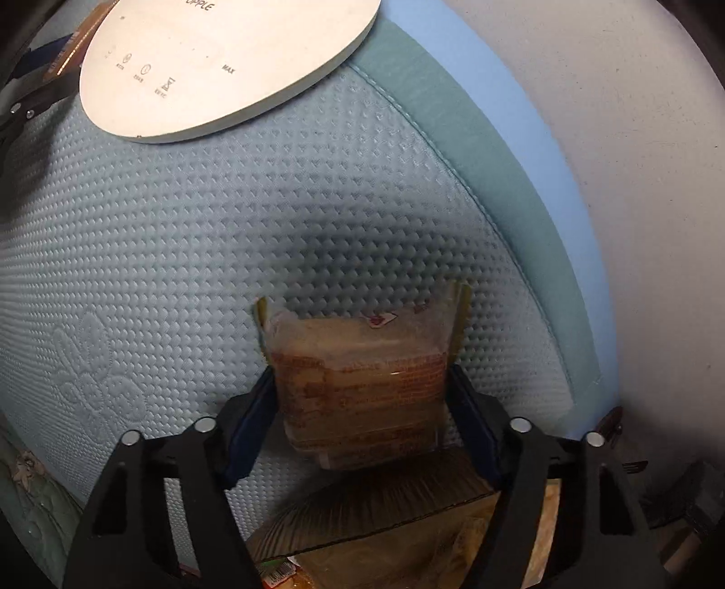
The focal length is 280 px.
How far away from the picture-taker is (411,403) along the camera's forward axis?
0.357 feet

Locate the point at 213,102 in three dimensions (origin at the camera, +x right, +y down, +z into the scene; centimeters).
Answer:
(-5.8, -7.7, 7.8)

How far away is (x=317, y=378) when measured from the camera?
9.7 centimetres

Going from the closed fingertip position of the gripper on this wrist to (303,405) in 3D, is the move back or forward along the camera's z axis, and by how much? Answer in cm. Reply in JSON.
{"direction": "back", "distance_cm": 3.0}

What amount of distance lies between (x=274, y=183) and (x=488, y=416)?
0.386 ft

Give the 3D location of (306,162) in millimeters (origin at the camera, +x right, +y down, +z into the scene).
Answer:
(-23, -57, 106)

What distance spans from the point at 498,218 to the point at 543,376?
12.0 centimetres

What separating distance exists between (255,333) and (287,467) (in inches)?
3.74

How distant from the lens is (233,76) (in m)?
0.075

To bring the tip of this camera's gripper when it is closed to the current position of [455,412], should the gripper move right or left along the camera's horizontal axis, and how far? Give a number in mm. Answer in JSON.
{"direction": "right", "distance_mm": 35}

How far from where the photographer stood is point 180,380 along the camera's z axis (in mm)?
123

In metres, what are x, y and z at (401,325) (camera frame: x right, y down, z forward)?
(0.017, 0.011, 0.119)

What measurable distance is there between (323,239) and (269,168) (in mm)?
39

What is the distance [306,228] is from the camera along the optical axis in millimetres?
114

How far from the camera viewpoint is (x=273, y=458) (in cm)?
14.6

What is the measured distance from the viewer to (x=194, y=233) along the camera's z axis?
10.5cm

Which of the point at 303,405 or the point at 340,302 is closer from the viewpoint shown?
the point at 303,405

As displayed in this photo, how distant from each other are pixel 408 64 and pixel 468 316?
133 mm

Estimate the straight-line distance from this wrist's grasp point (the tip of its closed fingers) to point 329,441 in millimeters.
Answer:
36

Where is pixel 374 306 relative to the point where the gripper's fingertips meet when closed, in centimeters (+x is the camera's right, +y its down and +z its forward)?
(0.4, -3.3, 0.0)

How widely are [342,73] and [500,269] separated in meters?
0.123

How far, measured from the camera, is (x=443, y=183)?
0.379 ft

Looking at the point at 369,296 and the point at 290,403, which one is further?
the point at 369,296

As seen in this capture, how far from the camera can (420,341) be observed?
0.110m
